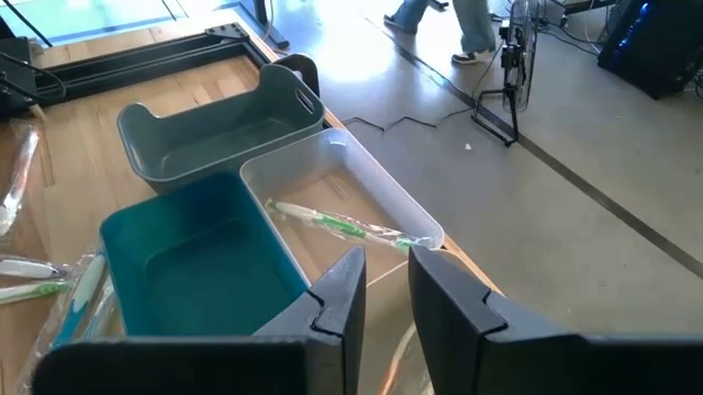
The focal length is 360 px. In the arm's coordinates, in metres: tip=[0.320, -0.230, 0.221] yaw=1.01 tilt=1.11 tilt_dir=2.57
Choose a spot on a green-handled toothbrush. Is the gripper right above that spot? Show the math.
Green-handled toothbrush: at (328, 223)
Where the gripper would land: below the picture
Error right in the picture: about -0.038 m
Error up in the picture: about 0.172 m
Picture right, in the arm's axes = (cos(yaw), sin(yaw)) = (cos(1.01), sin(1.01)) = (0.532, 0.847)
Picture up, in the arm's axes = (-sin(yaw), cos(yaw)) = (-0.847, 0.532)
Move = error right * picture right + error up * picture up = -0.038 * (0.532, 0.847) + 0.172 * (-0.847, 0.532) = (-0.166, 0.059) m
New position = tip + move = (0.320, -0.230) + (-0.166, 0.059) = (0.154, -0.171) m
Distance to move = sqrt((-0.166)^2 + 0.059^2) = 0.176 m
Lined up (within 0.02 m)? 0.176 >= 0.02, so no
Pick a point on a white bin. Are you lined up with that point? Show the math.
White bin: at (374, 188)
Where the gripper would land: below the picture
Error right in the picture: about 0.008 m
Error up in the picture: about 0.211 m
Picture right, in the arm's axes = (cos(yaw), sin(yaw)) = (cos(1.01), sin(1.01)) = (0.532, 0.847)
Picture up, in the arm's axes = (-sin(yaw), cos(yaw)) = (-0.847, 0.532)
Move = error right * picture right + error up * picture up = 0.008 * (0.532, 0.847) + 0.211 * (-0.847, 0.532) = (-0.174, 0.119) m
New position = tip + move = (0.320, -0.230) + (-0.174, 0.119) = (0.146, -0.111) m
Distance to move = sqrt((-0.174)^2 + 0.119^2) = 0.211 m
Lined up (within 0.02 m)? 0.211 >= 0.02, so no
